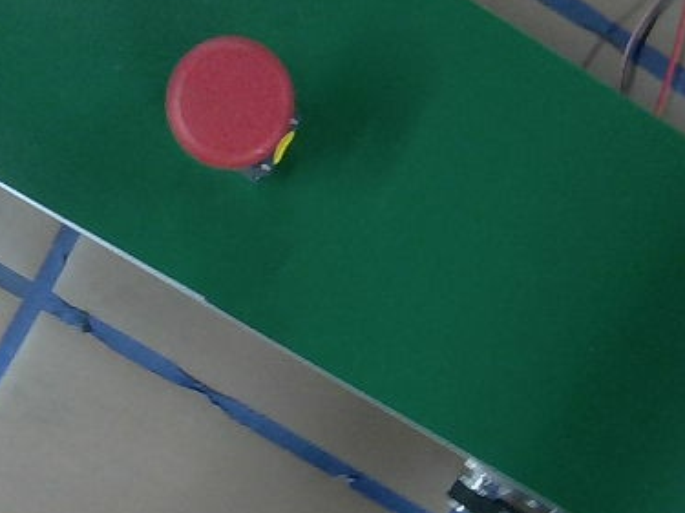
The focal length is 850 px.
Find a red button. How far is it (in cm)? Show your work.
Location: (232, 92)
Opposite edges: (230, 37), (230, 168)
Span in pixels = 168 - 37 = 131 px
Physical span ≈ 3.9 cm
Depth = focal length * physical span / span in pixels = 850 * 3.9 / 131 = 25.3 cm
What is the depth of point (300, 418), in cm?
42.3
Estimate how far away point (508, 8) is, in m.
0.38
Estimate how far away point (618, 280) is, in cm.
33.6
